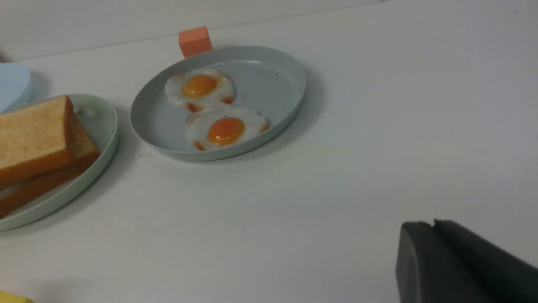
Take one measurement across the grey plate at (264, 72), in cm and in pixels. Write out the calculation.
True size ≈ 18.0 cm
Edges: (132, 127), (305, 80)
Apparent size = sqrt((305 - 132)^2 + (127 - 80)^2) = 179 px
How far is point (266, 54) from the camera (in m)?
0.447
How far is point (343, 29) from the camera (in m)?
0.490
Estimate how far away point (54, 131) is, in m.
0.350
